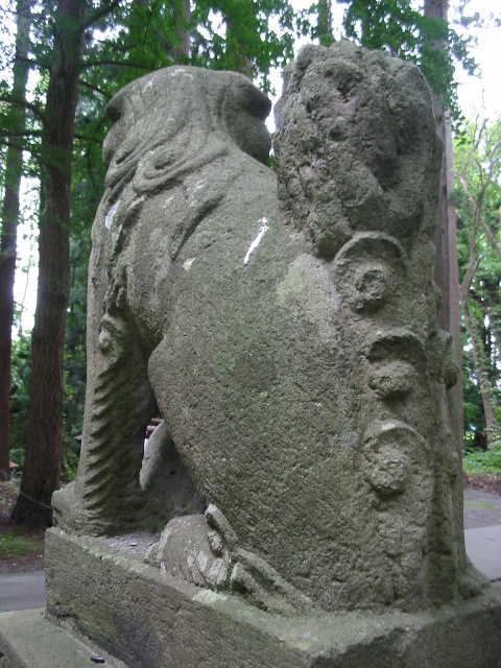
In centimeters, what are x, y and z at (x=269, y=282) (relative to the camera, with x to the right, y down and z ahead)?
(4, -12, 158)

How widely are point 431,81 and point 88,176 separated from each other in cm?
329

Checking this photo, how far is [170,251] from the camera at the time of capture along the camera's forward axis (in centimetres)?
187

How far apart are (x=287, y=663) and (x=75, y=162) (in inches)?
221

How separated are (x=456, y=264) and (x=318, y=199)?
8071 mm

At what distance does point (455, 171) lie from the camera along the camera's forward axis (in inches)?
571

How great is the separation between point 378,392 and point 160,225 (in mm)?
859

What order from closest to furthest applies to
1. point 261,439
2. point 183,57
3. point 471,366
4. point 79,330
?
1. point 261,439
2. point 183,57
3. point 79,330
4. point 471,366

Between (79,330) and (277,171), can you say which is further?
(79,330)

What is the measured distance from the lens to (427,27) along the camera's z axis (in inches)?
205

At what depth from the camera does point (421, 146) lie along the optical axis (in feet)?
5.11

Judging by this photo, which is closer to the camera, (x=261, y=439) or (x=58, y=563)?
(x=261, y=439)

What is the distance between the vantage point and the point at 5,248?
8109mm

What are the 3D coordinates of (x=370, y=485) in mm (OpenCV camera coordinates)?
(236, 300, 1362)

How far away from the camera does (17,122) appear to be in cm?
543

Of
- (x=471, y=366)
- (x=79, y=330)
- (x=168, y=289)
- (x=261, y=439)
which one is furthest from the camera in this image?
(x=471, y=366)

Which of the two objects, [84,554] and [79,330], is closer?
[84,554]

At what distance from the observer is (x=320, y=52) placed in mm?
1583

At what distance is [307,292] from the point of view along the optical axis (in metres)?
1.50

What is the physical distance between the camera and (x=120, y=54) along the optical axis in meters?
6.16

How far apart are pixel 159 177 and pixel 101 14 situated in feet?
13.7

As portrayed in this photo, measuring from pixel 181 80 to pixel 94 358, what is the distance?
964mm

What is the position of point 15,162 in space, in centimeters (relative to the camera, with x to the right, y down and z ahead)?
(-189, -138, 554)
